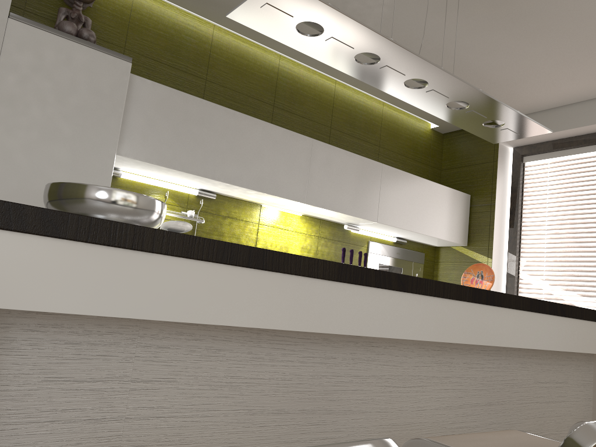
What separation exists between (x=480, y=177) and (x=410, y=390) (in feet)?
9.29

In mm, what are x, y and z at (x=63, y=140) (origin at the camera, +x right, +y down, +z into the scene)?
(-1042, -368, 2290)

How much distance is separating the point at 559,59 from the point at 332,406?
266 cm

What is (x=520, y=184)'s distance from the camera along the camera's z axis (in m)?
4.17

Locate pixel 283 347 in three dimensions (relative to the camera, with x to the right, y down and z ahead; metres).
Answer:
(-0.04, 0.37, 1.56)

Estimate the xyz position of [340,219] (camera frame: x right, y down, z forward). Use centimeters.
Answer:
(30, -3, 367)

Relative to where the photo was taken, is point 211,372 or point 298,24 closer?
point 211,372

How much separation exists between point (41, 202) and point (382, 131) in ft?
9.01

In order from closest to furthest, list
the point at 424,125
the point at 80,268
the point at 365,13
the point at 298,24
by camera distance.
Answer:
the point at 80,268
the point at 365,13
the point at 298,24
the point at 424,125

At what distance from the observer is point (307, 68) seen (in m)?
3.76

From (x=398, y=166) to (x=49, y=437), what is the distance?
3558mm

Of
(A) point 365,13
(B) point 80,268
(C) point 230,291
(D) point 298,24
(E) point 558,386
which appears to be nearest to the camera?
(B) point 80,268

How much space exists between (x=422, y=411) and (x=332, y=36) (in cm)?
142

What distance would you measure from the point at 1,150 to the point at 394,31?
220 cm

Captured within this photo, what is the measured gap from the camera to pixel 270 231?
3491 mm

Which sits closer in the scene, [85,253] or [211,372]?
[85,253]

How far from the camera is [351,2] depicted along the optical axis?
9.31ft

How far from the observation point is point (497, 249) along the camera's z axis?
13.5ft

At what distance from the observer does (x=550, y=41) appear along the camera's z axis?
2993 millimetres

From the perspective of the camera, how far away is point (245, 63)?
3.44 m

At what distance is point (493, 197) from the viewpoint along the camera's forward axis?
4.16 m

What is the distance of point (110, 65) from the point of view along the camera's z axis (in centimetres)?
243

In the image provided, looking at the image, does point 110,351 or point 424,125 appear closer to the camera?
point 110,351
